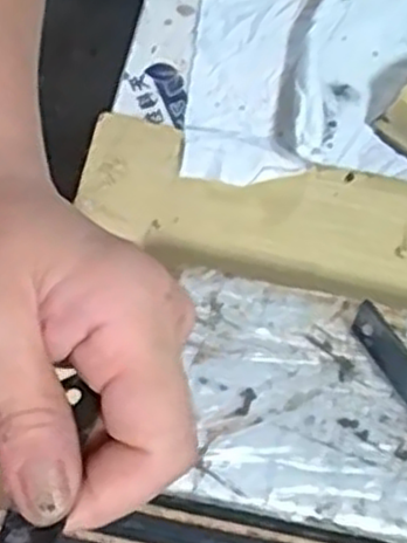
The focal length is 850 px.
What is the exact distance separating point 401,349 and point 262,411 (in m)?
0.069

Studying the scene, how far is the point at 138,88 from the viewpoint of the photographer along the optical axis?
51.0cm

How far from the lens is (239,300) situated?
38.6 centimetres

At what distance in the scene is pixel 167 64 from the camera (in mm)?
512

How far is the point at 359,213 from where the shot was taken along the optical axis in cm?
47.9

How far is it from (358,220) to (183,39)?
159 mm

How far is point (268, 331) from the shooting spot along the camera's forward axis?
0.383m

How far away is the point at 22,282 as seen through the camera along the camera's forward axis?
22.0 centimetres

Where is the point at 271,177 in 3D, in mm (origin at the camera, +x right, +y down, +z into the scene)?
(38, -53, 478)

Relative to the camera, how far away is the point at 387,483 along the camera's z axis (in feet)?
1.197

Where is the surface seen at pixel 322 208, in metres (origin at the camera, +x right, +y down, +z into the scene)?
(0.065, -0.035, 0.478)

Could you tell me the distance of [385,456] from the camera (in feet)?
1.210

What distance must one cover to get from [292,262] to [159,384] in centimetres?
26.0

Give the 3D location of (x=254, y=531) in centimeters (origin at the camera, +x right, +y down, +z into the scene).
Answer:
(2.1, 10.8, 36.1)

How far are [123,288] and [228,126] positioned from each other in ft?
0.979

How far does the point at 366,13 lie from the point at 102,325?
0.382 meters

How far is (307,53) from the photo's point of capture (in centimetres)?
49.6
